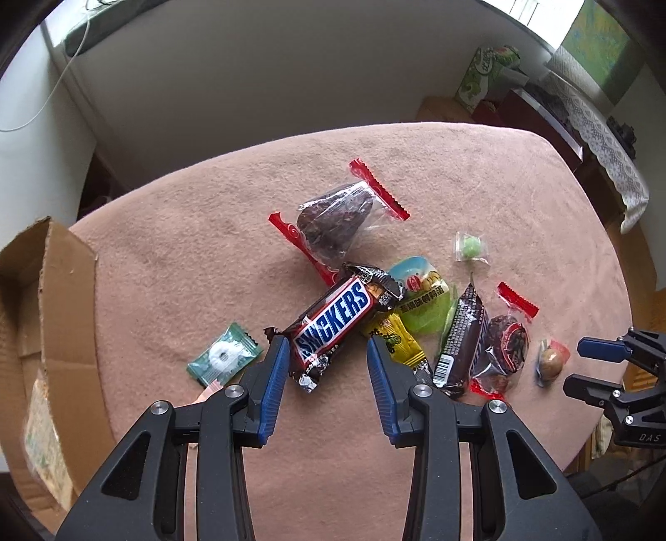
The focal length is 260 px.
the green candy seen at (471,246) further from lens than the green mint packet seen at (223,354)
Yes.
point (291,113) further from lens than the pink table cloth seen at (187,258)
Yes.
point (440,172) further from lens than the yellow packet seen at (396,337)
Yes.
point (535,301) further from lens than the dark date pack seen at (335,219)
Yes.
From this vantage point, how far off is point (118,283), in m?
Approximately 0.146 metres.
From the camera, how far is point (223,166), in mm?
Approximately 183 millimetres.
